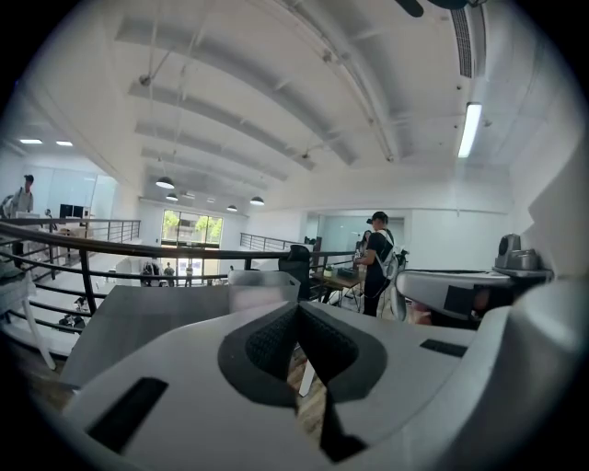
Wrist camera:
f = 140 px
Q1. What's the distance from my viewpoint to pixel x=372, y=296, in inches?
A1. 62.4 inches

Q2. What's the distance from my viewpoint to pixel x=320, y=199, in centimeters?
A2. 459.5 centimeters

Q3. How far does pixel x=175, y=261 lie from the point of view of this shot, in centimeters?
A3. 593.8 centimeters

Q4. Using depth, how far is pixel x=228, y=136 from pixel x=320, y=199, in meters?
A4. 3.427 meters

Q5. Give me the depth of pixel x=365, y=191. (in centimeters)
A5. 358.7 centimeters

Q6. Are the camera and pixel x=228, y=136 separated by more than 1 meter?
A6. Yes

